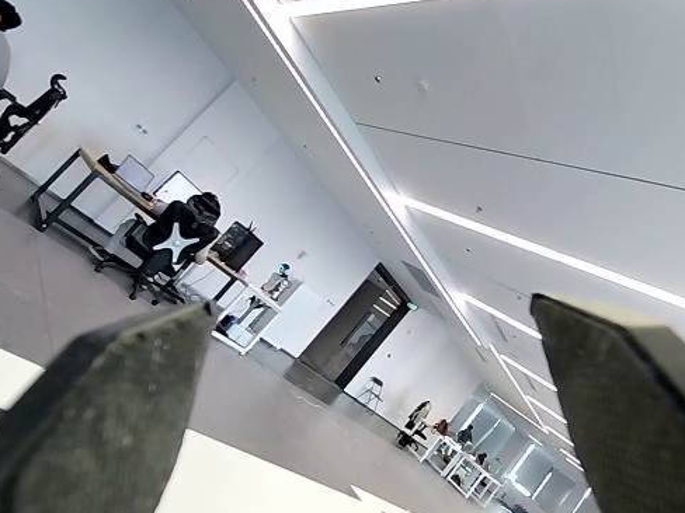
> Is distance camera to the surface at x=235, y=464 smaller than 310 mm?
no
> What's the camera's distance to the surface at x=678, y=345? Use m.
0.061 m
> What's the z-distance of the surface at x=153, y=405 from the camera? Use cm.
6.8 cm
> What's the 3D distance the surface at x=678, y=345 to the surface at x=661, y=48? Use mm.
2218 mm
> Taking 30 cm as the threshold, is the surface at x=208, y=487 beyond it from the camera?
yes
